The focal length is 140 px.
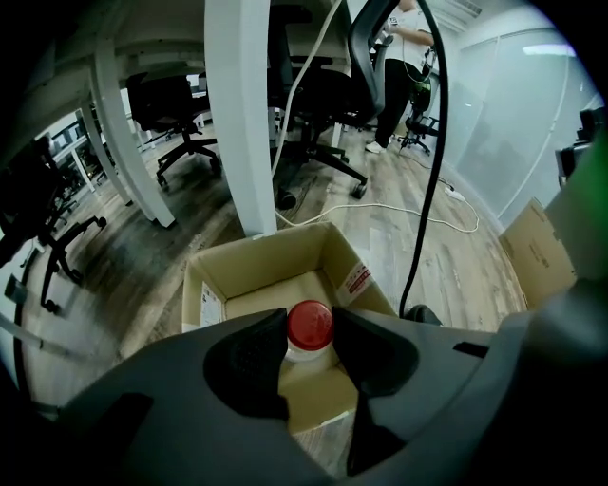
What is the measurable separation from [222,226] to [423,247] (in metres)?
0.760

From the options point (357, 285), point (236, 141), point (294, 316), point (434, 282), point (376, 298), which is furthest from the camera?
point (434, 282)

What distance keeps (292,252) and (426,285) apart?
0.438 metres

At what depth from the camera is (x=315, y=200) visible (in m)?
0.597

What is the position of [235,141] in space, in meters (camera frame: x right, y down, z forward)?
(-0.086, -0.119, 0.143)

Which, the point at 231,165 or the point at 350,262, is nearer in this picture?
the point at 231,165

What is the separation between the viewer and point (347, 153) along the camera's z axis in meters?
1.077

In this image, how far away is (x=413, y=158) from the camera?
4.522 feet

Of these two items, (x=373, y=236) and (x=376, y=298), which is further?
(x=373, y=236)

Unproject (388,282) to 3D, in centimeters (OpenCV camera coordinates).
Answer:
(23.7, 12.3, 37.9)

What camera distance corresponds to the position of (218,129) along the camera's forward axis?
0.432ft

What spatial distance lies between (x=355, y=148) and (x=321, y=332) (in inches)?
60.91

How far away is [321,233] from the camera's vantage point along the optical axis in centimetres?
29.8

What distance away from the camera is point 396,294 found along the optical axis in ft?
1.166

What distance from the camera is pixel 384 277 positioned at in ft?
1.277

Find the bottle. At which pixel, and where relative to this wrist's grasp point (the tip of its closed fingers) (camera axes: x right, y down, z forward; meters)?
[311, 325], offset (-0.005, 0.005, -0.019)

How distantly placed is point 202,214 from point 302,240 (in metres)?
0.477

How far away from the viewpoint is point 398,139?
2102 millimetres
